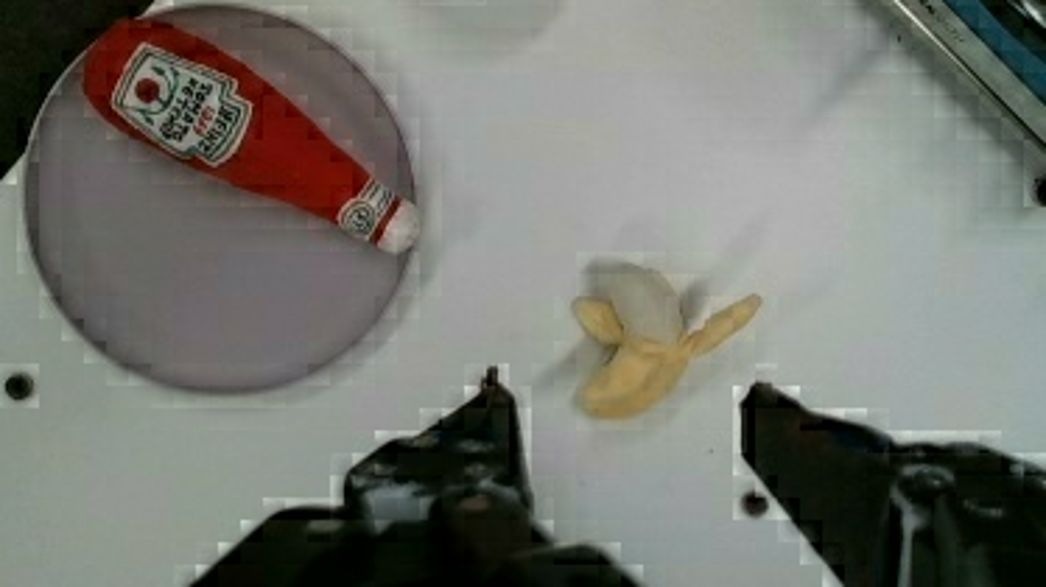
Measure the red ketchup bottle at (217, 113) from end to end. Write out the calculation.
Real size ~ 22.6 cm
Edges: (91, 47), (418, 219)
Size in pixels = sqrt((418 - 91)**2 + (219 - 47)**2) = 369 px
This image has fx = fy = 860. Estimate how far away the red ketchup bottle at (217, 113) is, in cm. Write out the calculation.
Depth = focal length * real size / size in pixels = 860 * 22.6 / 369 = 52.7 cm
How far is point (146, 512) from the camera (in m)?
0.568
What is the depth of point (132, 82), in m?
0.525
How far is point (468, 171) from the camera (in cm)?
56.7
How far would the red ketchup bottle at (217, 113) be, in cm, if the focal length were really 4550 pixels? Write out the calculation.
Depth = focal length * real size / size in pixels = 4550 * 22.6 / 369 = 278.7 cm
